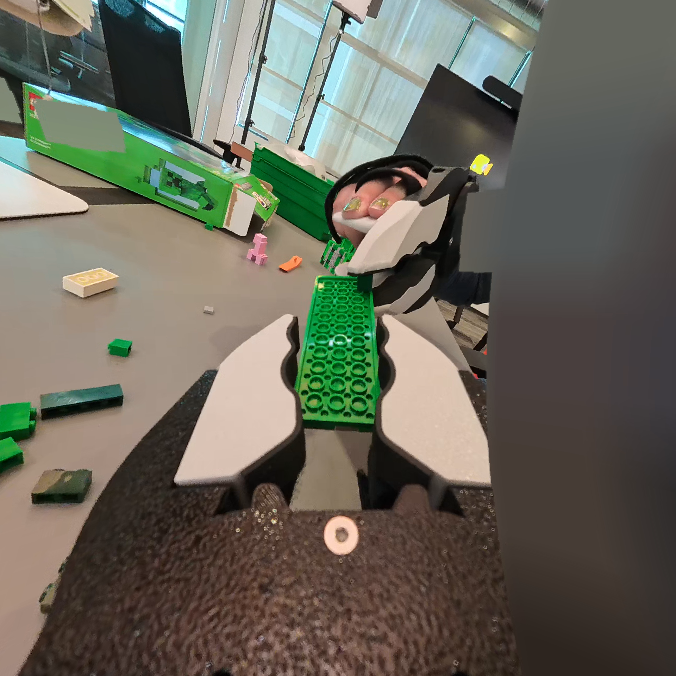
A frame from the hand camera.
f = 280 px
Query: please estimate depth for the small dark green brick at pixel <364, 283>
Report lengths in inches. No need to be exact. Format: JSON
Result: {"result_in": 6}
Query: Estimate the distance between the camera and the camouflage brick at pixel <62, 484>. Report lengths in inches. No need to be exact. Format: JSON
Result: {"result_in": 5}
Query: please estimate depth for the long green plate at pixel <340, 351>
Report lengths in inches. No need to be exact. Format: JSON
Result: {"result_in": 5}
